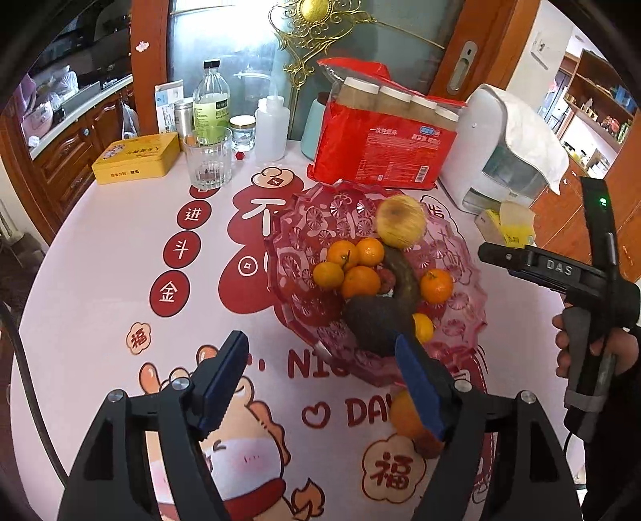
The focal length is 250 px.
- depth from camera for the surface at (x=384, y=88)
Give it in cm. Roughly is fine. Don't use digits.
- thirty centimetres
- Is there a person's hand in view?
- Yes, a hand is visible at the right edge.
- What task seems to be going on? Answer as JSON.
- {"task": "handling fruit at a table with a gripper"}
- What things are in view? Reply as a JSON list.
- ["table with printed cover", "fruit bowl", "oranges", "avocado", "red food package", "clear bottle with green label", "glass cup", "white bottle", "yellow box", "white appliance", "black gripper", "hand", "wooden cabinets"]
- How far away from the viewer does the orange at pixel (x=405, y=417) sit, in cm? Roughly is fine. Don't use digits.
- twenty centimetres
